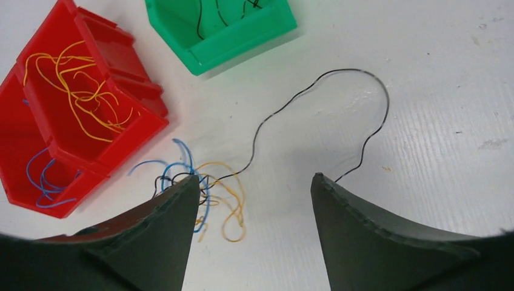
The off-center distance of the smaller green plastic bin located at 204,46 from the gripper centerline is 5.0 cm left.
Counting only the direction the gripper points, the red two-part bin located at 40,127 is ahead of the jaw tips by 13.6 cm.
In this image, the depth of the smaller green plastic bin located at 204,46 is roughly 25.8 cm.
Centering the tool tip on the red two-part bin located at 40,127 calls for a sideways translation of 26.0 cm left.
